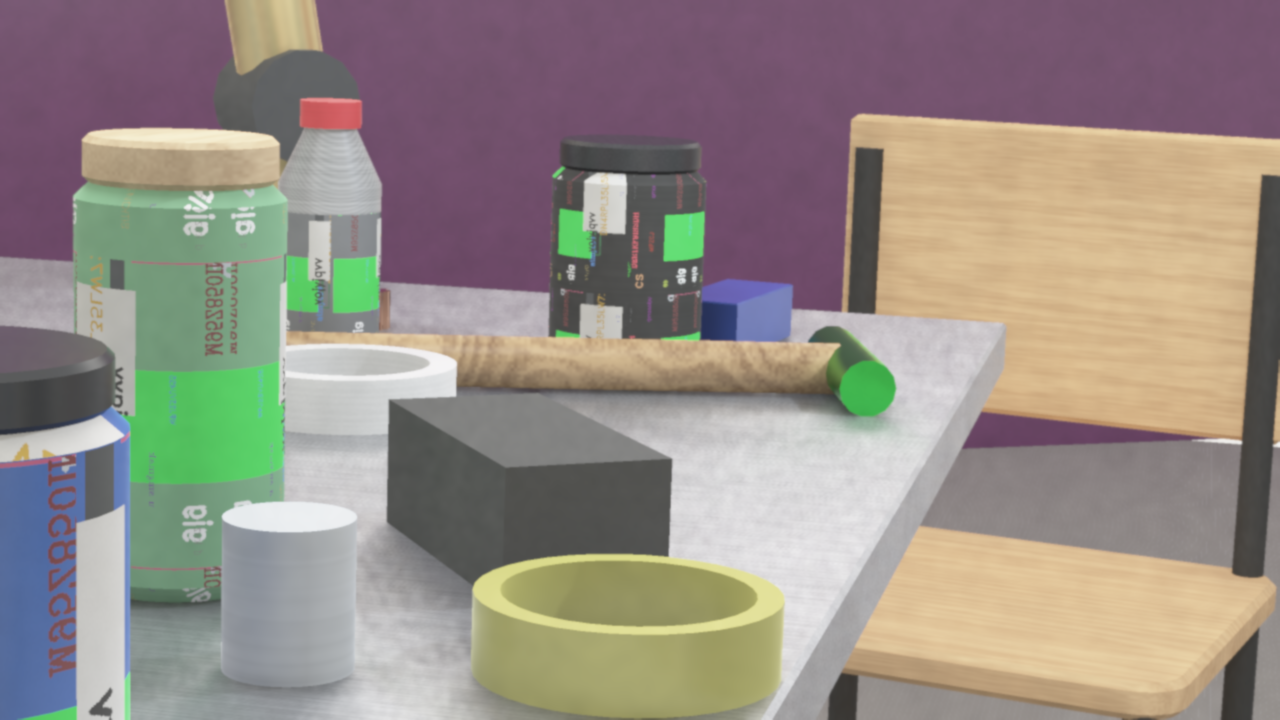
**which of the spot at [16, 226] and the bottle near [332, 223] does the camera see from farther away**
The spot at [16, 226].

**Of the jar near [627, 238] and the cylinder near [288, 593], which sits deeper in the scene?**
The jar.

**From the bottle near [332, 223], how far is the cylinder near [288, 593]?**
About 0.52 m.

